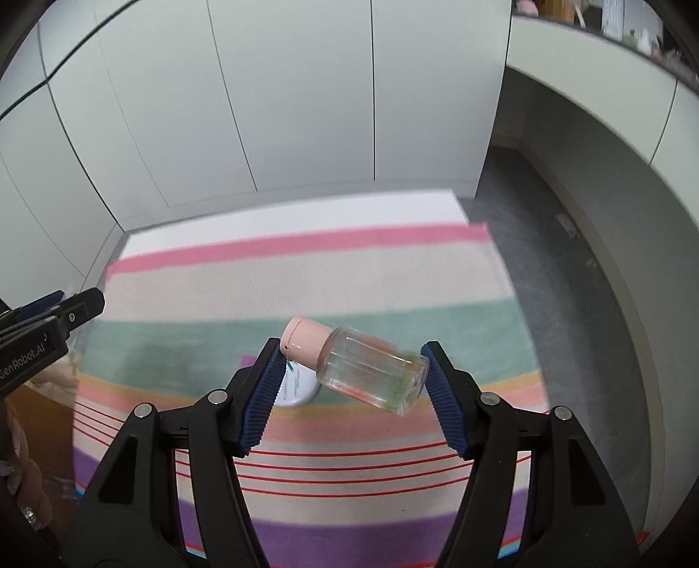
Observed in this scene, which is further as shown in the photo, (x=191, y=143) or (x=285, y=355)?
(x=191, y=143)

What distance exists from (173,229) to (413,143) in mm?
809

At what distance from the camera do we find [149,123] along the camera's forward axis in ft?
2.21

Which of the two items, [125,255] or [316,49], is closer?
[125,255]

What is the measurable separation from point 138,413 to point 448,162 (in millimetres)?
1069

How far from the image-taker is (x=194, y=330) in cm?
24.9

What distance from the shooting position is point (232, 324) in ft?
0.83

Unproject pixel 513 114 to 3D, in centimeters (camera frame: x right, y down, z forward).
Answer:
(96.5, -95.7, 117.6)

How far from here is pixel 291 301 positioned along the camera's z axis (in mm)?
267

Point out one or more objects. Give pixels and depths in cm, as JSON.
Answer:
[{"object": "cloth", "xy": [306, 279], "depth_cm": 28.2}, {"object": "pink cap", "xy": [307, 342], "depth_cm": 10.6}]

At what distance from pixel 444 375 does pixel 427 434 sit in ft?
0.46

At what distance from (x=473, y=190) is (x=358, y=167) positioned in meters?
0.50

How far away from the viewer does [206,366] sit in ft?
0.74

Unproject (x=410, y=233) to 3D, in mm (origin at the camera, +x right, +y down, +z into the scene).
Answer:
(70, -50, 315)

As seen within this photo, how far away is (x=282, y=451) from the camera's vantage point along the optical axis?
18.2 cm

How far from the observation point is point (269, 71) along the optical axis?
61.9 cm

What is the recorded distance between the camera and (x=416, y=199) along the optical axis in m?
0.35

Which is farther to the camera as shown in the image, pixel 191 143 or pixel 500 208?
pixel 500 208
